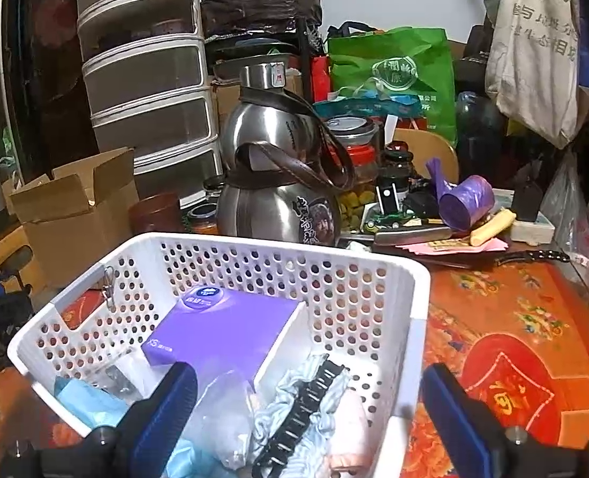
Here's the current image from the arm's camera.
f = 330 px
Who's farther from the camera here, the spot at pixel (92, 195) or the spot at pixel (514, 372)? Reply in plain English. Of the spot at pixel (92, 195) and the spot at pixel (514, 372), the one with the larger depth is the spot at pixel (92, 195).
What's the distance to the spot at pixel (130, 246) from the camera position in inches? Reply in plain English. From the viewpoint of this photo, the spot at pixel (130, 246) is 12.8 in away.
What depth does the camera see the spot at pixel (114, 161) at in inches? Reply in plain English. Measured from the camera, the spot at pixel (114, 161) is 16.6 in away.
